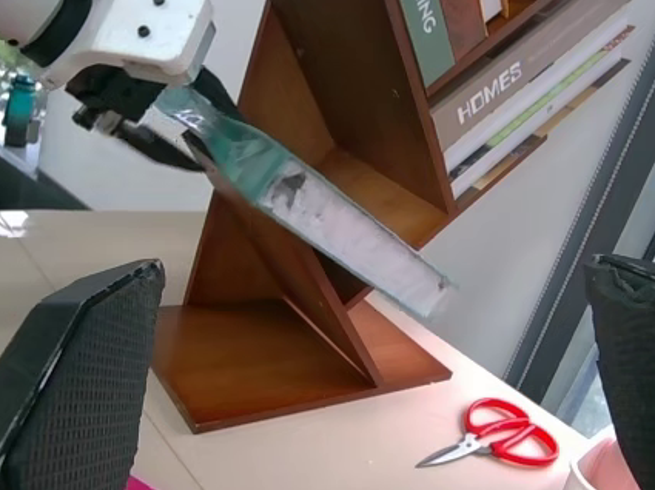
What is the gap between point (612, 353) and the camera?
94 millimetres

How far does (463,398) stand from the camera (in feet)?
1.99

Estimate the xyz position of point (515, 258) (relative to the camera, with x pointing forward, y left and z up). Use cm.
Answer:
(80.5, -24.4, -1.7)

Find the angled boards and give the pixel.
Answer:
(295, 305)

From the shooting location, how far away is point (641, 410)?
3.34 inches

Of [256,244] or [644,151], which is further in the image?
[644,151]

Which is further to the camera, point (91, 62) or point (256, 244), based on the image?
point (256, 244)

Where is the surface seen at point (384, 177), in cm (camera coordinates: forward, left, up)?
(54.7, -5.0, 6.0)

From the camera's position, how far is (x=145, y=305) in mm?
97

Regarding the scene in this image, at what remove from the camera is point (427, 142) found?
0.43 meters

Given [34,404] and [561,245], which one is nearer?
[34,404]

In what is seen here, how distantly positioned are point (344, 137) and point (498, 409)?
0.30 meters

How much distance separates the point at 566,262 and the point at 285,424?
0.47 meters

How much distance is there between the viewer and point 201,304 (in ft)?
1.93

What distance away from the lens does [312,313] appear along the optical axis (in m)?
0.58

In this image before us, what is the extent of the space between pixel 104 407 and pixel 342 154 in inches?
20.65

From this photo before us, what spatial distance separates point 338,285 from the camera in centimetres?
49.7
